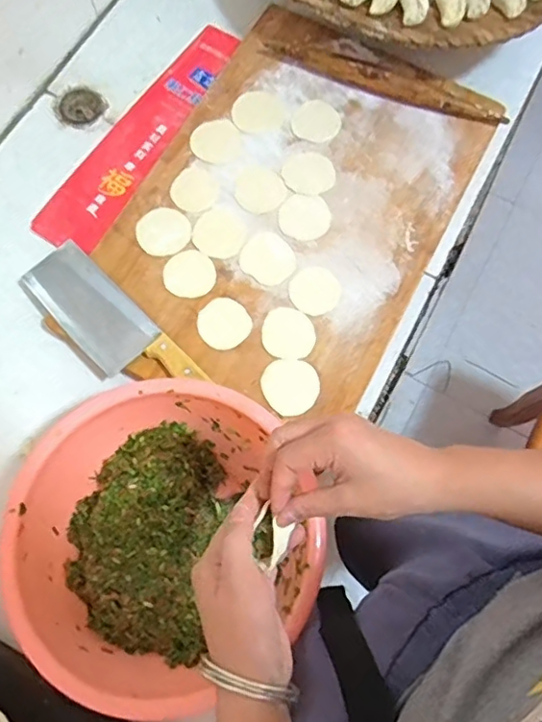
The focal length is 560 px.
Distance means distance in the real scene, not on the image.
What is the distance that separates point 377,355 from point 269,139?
325mm

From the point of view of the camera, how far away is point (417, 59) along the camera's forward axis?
2.692 ft

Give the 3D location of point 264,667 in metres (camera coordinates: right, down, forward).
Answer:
(-0.004, 0.178, 0.325)

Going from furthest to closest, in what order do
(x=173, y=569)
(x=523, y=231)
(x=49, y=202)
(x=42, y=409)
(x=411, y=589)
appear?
(x=523, y=231) → (x=49, y=202) → (x=42, y=409) → (x=173, y=569) → (x=411, y=589)

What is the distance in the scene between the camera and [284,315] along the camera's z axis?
2.175 ft

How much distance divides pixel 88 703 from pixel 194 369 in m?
0.323

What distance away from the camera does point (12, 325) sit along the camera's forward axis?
2.214 ft

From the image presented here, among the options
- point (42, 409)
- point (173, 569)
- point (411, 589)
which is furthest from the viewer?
point (42, 409)

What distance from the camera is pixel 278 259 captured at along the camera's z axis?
2.240 ft

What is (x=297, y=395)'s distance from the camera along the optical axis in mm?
633

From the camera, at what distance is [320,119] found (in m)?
0.752

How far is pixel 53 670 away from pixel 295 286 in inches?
18.12

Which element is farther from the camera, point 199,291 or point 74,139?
point 74,139

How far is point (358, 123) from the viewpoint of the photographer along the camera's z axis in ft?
2.456

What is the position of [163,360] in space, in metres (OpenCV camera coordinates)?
(-0.119, -0.001, 0.621)

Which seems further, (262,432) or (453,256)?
(453,256)

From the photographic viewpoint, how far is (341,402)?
0.635m

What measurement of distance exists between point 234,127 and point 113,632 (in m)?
0.617

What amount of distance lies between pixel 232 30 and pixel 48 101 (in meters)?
0.285

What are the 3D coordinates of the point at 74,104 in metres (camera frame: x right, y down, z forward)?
(-0.275, -0.360, 0.782)

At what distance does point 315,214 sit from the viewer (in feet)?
2.302

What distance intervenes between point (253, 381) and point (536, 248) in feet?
3.820

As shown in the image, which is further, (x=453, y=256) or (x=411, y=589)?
(x=453, y=256)
